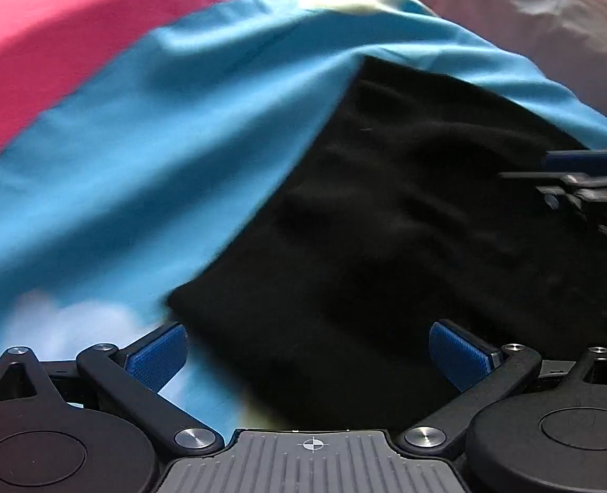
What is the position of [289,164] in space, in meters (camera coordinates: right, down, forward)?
(-0.009, -0.054, 0.255)

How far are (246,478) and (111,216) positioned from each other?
0.613 ft

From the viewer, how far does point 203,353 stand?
18.2 centimetres

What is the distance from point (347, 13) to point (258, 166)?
18.7cm

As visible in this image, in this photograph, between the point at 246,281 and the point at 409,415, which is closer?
the point at 409,415

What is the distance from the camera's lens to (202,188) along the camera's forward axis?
0.230m

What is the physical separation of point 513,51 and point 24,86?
0.817 meters

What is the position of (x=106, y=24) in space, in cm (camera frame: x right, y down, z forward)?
(-15.0, -16.5, 23.4)

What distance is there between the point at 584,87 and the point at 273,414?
833 millimetres

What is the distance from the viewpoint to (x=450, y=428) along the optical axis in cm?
6.6

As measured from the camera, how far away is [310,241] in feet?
0.688

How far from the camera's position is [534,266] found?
218mm

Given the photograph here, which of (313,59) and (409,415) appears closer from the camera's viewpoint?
(409,415)

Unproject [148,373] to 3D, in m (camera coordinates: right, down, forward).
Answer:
(-0.046, 0.038, 0.106)

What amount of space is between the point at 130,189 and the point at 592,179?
0.271m

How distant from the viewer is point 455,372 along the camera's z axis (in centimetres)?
11.6

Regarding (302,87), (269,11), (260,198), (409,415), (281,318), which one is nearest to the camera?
(409,415)

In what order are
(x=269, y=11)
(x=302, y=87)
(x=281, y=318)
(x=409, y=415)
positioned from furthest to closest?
(x=269, y=11) → (x=302, y=87) → (x=281, y=318) → (x=409, y=415)

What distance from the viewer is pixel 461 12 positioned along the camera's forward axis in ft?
2.136

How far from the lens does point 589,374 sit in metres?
0.077

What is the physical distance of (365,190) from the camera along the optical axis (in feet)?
0.763

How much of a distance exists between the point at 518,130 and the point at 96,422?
32.3 cm
